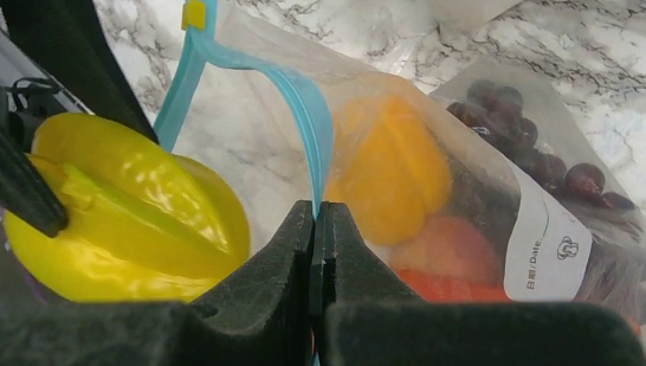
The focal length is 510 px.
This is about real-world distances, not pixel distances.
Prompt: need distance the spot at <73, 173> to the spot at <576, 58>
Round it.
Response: Approximately 31 cm.

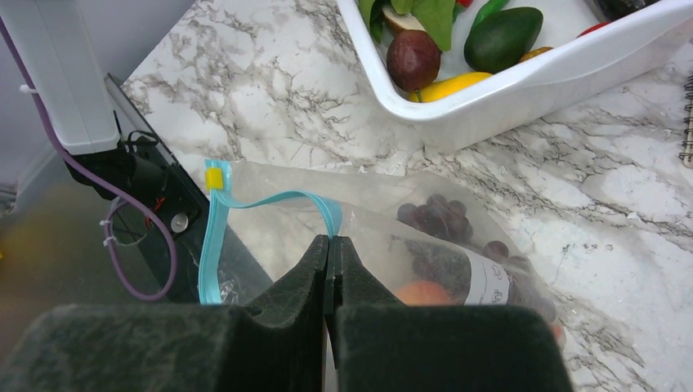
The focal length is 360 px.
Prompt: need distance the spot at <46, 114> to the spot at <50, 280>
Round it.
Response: Approximately 36 cm.

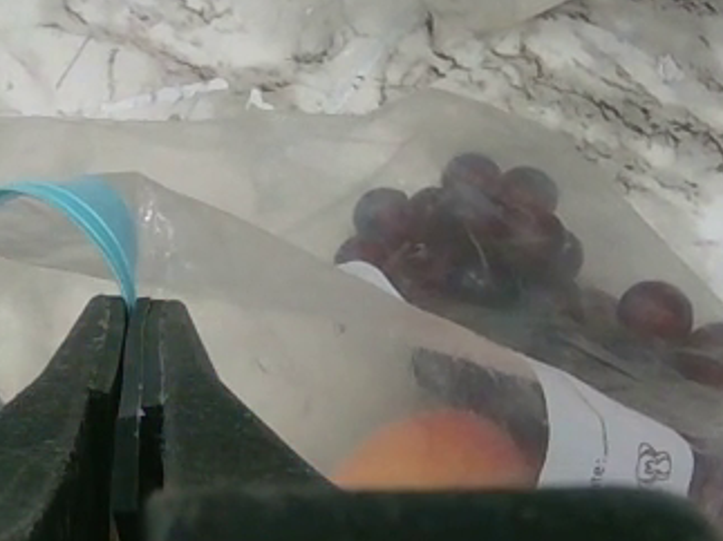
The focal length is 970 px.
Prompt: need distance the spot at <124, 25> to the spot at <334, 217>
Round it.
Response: Approximately 15 cm.

